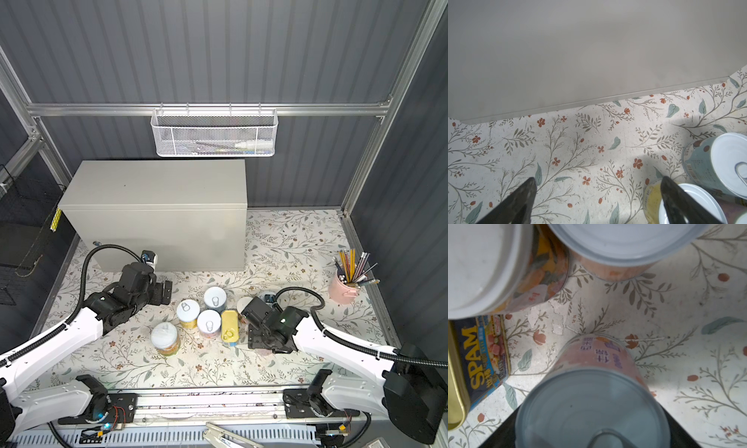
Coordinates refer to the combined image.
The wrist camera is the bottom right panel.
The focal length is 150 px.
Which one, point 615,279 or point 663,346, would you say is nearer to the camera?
point 615,279

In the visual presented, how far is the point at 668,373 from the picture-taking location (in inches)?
5.15

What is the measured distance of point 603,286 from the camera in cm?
11.6

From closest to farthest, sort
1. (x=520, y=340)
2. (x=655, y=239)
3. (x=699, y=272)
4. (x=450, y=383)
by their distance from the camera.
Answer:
(x=655, y=239), (x=450, y=383), (x=699, y=272), (x=520, y=340)

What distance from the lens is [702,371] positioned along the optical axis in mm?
129

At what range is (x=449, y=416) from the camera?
0.308 feet

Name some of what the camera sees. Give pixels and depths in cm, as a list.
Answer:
- pink-labelled silver-lidded can [593, 355]: 7.8 cm

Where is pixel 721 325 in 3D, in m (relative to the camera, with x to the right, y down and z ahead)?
(0.098, -0.008, 0.119)

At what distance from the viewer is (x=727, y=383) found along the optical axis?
0.428ft

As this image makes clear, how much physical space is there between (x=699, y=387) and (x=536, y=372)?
0.479 ft

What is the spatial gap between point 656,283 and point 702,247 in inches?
1.53

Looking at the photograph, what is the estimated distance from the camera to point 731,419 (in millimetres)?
138

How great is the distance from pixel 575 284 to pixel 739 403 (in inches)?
6.66

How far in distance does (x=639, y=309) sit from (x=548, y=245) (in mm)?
81

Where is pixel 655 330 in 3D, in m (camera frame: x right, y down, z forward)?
(0.048, -0.005, 0.122)

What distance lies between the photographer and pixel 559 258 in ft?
0.268

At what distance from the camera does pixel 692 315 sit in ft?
0.387

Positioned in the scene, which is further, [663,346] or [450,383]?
[663,346]
